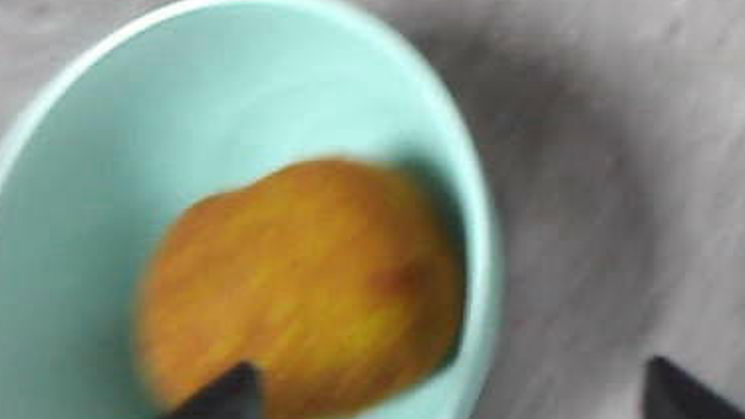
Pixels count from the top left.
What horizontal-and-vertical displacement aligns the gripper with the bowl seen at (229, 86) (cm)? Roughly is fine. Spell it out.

left by five centimetres / up by one centimetre

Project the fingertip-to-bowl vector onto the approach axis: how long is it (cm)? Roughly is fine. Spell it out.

eleven centimetres

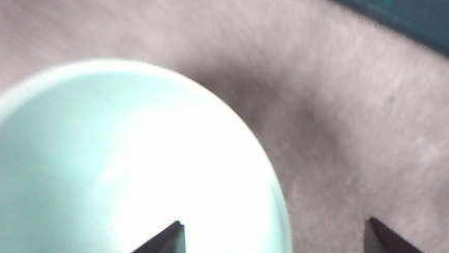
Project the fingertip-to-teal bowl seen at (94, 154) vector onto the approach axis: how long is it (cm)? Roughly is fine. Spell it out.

seven centimetres

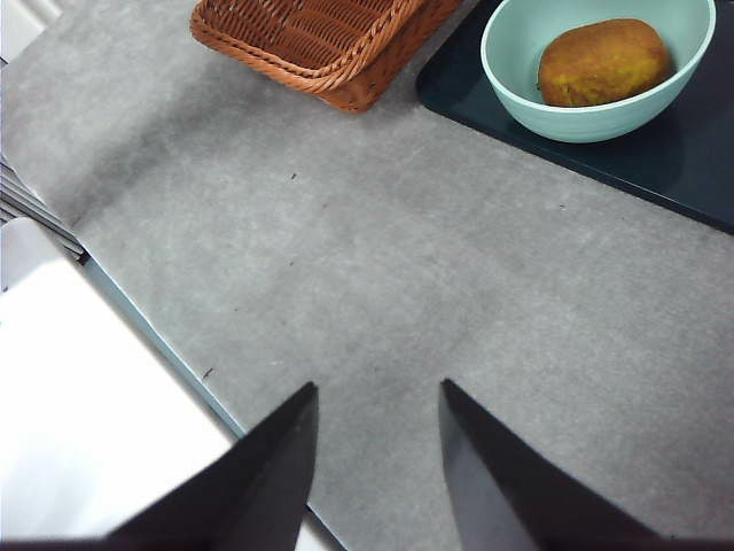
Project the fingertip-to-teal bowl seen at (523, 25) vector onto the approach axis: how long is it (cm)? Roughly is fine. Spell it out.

twenty-six centimetres

